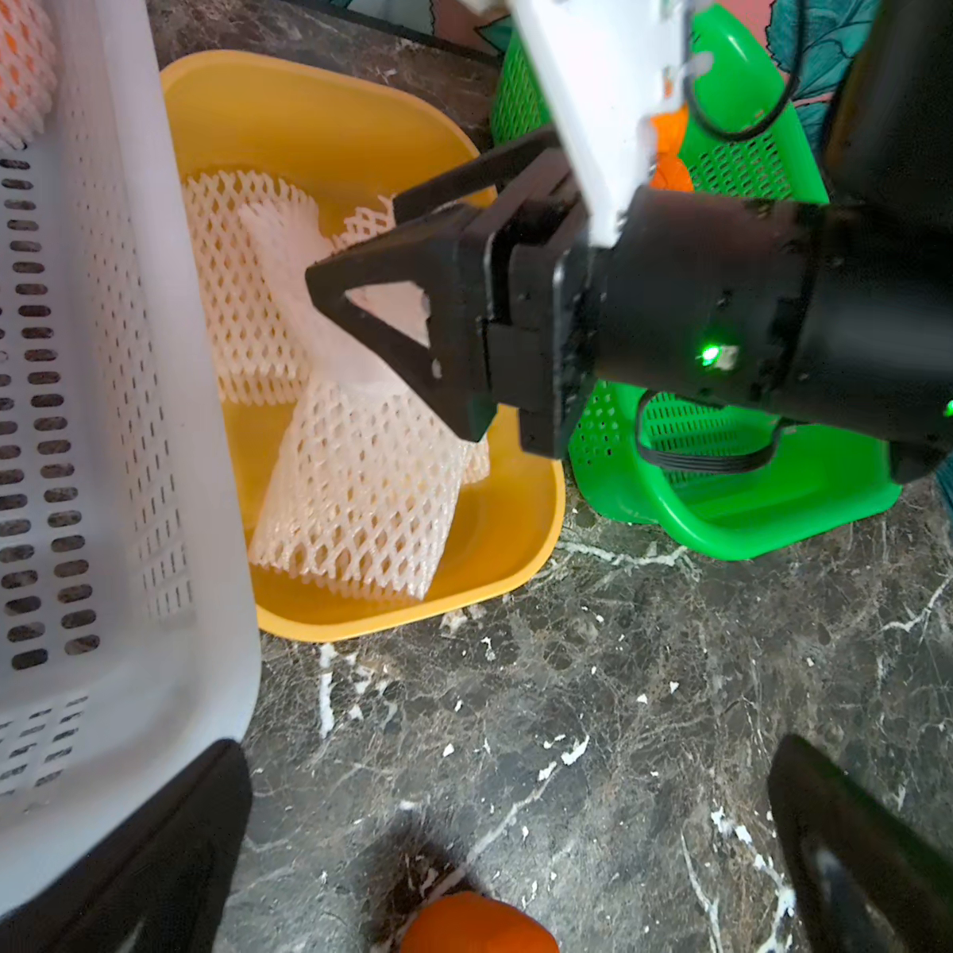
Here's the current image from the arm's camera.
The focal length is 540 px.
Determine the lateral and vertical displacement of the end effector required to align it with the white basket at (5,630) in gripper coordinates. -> left by 18.7 cm / down by 5.6 cm
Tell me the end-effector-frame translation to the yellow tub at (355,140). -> left by 8.0 cm / up by 10.2 cm / forward by 27.1 cm
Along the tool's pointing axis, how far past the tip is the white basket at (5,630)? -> roughly 9.0 cm
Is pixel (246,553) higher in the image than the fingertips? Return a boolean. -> true
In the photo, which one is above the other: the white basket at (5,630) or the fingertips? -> the white basket at (5,630)
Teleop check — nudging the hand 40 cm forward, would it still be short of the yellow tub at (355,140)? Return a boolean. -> false
